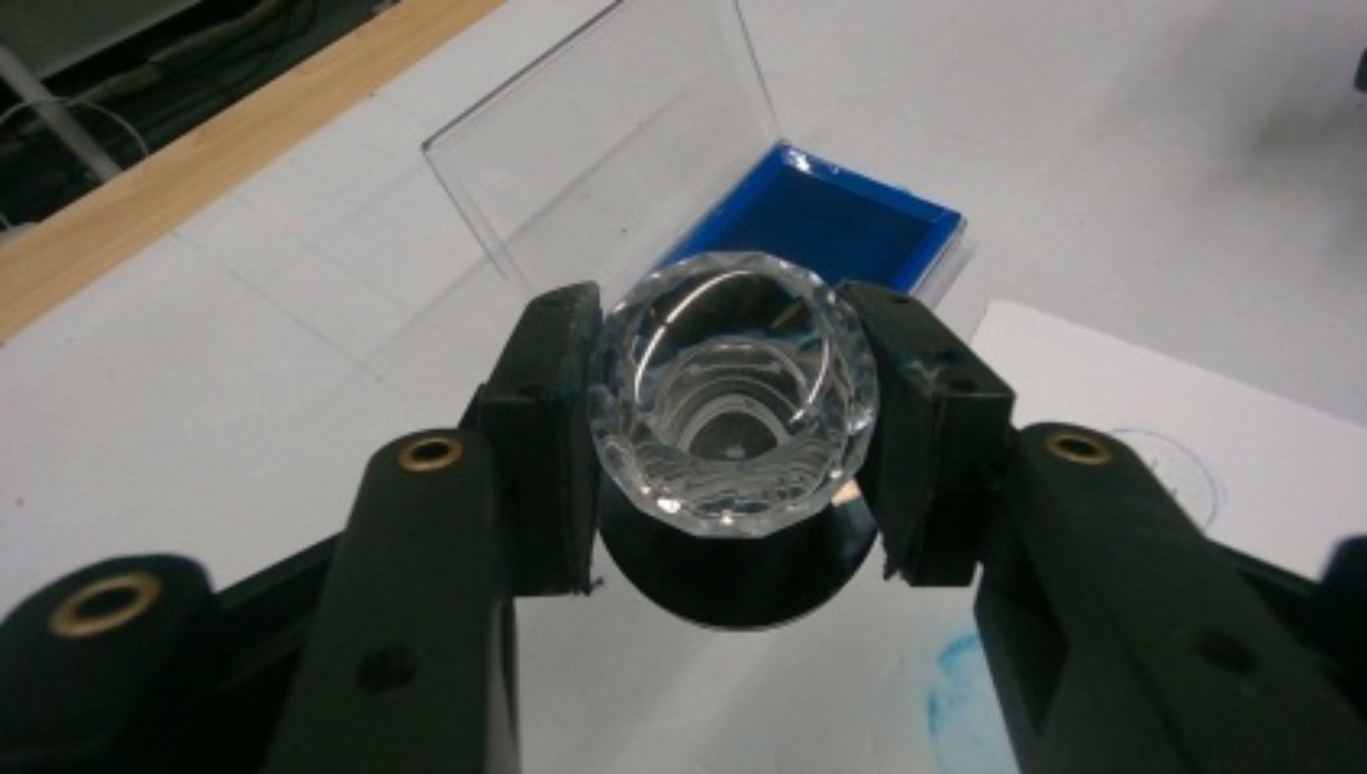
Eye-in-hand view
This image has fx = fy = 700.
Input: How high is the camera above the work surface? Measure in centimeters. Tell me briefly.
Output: It's 21.1 centimeters up.
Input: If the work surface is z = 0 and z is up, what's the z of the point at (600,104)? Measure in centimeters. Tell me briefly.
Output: It's 6.5 centimeters up.
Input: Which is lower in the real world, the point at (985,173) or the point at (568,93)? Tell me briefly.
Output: The point at (985,173) is lower.
